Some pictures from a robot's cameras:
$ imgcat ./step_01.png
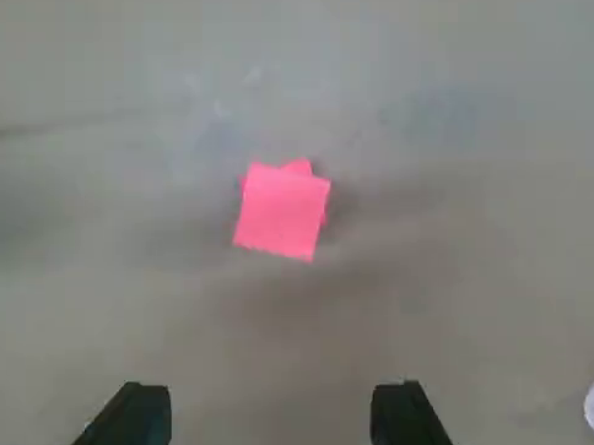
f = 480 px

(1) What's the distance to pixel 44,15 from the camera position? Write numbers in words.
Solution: Forty-three centimetres.
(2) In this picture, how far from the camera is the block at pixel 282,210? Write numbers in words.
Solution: Thirty-five centimetres.
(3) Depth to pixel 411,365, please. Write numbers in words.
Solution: Forty-nine centimetres.
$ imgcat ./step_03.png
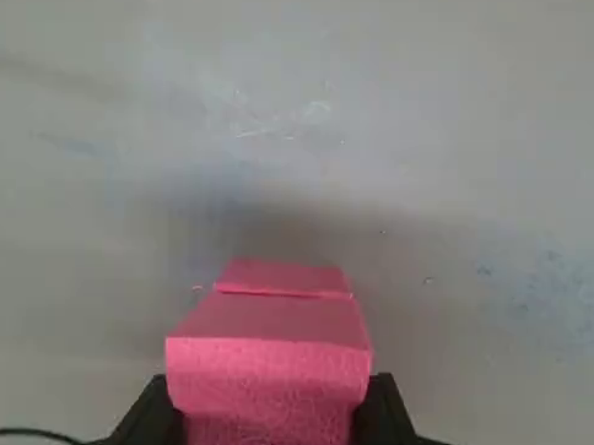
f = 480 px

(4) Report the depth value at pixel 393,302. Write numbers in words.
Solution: Twenty-six centimetres.
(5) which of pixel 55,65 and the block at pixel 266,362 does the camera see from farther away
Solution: Pixel 55,65.
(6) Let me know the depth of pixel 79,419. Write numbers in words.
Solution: Twenty-seven centimetres.
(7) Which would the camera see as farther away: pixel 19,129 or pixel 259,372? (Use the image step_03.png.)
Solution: Pixel 19,129.
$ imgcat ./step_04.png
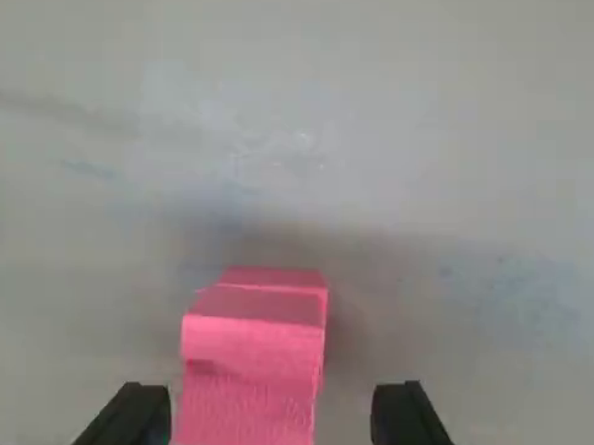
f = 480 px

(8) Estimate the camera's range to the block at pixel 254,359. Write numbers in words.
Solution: Twenty centimetres.
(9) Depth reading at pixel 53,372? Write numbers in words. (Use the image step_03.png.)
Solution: Twenty-seven centimetres.
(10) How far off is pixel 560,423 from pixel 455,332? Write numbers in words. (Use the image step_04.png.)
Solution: Ten centimetres.
